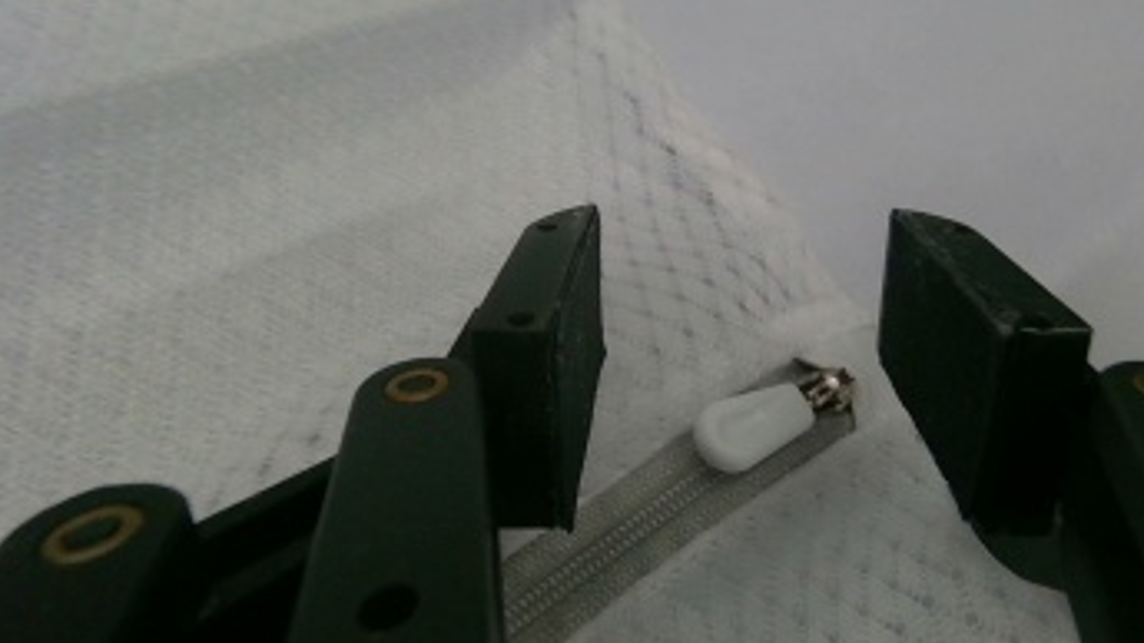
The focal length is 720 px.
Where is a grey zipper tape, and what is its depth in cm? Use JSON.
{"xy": [572, 571], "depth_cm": 10.1}
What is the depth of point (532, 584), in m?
0.10
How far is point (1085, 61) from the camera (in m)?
0.23
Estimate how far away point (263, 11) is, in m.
0.14
